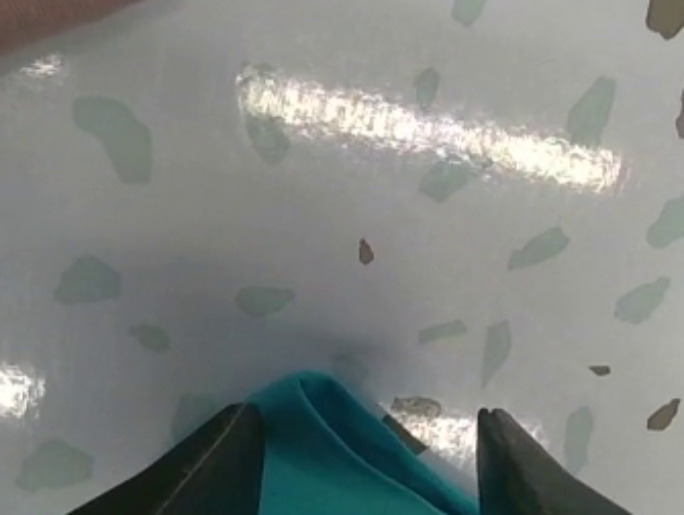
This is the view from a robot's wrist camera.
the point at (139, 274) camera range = 15.7 centimetres
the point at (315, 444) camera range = 16.9 centimetres
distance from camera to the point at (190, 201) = 15.6 centimetres
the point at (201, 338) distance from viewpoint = 16.1 centimetres
